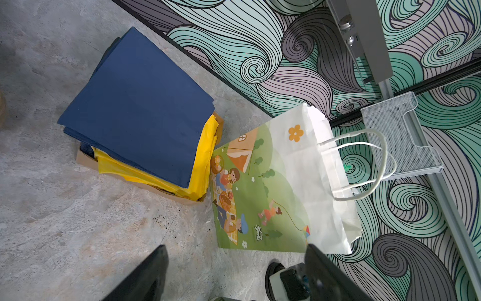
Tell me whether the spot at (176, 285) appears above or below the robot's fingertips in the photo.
Below

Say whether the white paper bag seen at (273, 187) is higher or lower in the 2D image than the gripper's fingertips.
Higher

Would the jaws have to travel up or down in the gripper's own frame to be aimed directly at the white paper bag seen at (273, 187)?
Down

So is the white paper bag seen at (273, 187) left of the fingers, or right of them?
Right

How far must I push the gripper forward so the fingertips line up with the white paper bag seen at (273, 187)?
Approximately 17.7 cm

